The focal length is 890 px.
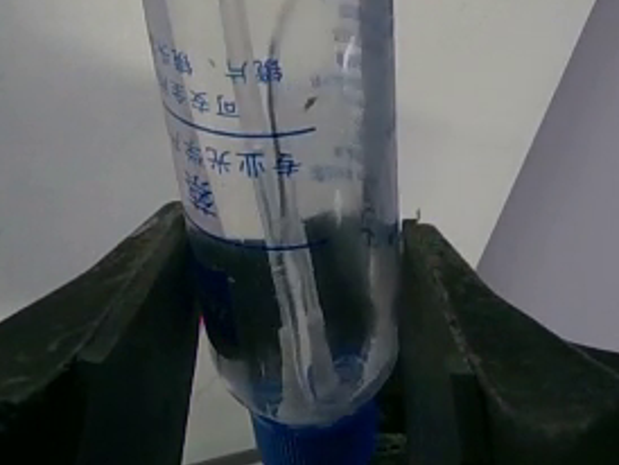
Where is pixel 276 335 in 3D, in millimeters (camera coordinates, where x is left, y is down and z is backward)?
(5, 15, -131)

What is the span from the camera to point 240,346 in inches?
5.26

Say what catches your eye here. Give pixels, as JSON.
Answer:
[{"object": "clear bottle", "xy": [274, 150]}]

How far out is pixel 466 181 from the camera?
0.583m

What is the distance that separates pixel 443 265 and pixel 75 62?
23.8 cm

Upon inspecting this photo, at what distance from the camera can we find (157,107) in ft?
1.180

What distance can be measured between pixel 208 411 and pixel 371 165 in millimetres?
392

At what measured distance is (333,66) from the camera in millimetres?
104

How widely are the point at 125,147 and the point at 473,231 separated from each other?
13.09 inches

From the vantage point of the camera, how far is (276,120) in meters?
0.106

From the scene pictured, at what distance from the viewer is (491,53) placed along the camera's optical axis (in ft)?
1.746

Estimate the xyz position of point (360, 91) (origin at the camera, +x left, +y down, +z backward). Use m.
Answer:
(-0.006, -0.018, -0.109)

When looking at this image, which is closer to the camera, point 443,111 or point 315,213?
point 315,213

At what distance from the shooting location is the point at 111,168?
35.8 centimetres

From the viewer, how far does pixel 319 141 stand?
4.32 inches

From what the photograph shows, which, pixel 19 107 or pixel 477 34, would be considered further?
pixel 477 34

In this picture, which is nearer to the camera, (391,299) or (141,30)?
(391,299)

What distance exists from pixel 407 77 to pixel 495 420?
42.7 cm
